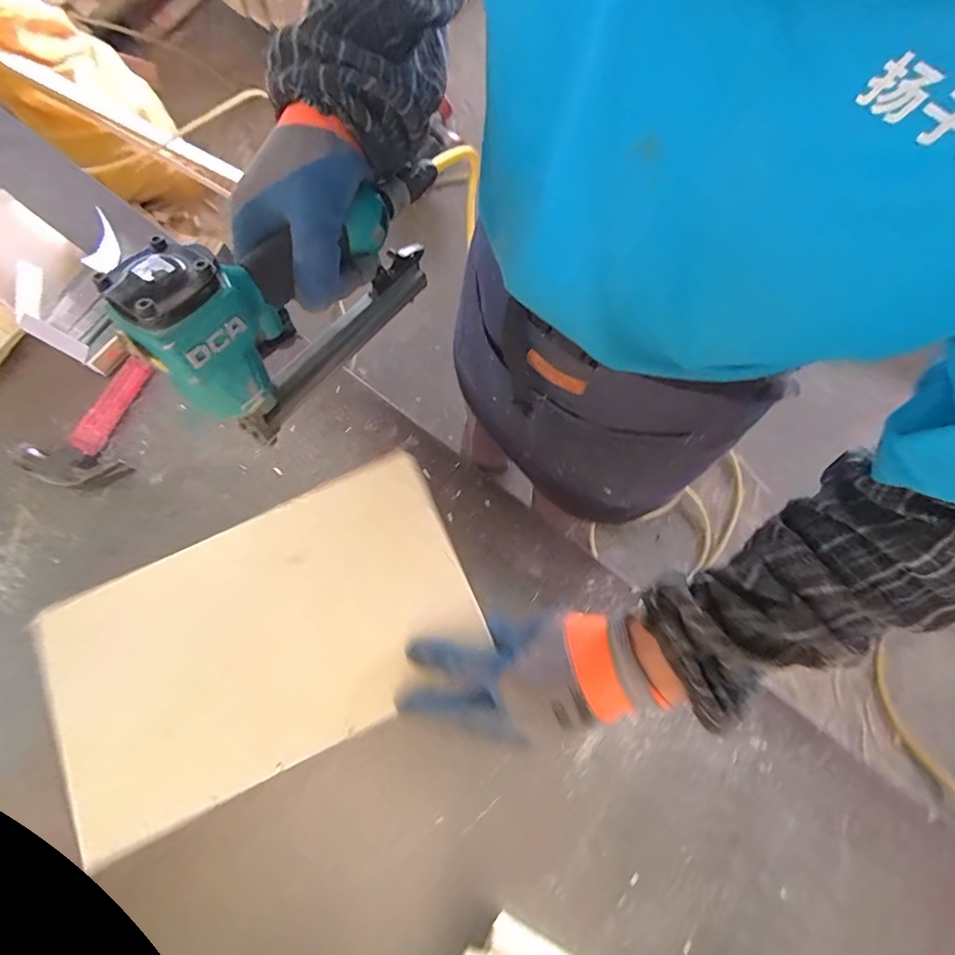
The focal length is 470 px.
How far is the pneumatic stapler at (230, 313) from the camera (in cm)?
34.0
